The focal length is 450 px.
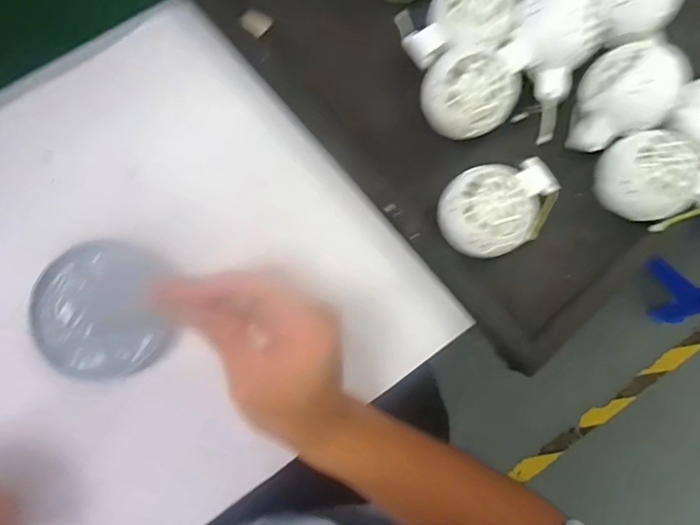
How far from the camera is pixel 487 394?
104.0cm

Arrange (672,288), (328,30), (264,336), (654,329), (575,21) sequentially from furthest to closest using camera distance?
(654,329)
(672,288)
(328,30)
(575,21)
(264,336)

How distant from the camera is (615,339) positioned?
1064 mm

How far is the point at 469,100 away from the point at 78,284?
1.030ft

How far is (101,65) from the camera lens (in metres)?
0.381

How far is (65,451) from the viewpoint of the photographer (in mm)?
319

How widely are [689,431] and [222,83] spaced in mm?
1186

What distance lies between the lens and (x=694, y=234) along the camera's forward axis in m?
1.108

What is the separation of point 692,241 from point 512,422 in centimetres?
64.0

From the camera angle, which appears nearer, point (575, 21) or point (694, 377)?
point (575, 21)

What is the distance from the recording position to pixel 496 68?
305 mm

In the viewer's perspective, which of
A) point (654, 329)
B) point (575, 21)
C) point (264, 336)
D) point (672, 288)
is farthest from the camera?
point (654, 329)

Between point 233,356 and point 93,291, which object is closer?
point 233,356

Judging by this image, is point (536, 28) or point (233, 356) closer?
point (233, 356)

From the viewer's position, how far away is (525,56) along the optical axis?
32.4 centimetres

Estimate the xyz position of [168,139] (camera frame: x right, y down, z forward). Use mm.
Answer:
(-169, -114, 417)

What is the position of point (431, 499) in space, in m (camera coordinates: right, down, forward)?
(0.055, 0.162, 0.306)

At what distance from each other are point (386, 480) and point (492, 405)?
0.821m

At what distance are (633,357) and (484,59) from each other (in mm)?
1006

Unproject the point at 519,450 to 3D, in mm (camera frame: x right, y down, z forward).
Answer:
(382, 424, 1010)

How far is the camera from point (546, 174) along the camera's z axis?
1.065 feet

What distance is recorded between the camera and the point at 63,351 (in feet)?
1.057

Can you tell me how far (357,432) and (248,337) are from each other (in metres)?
0.106
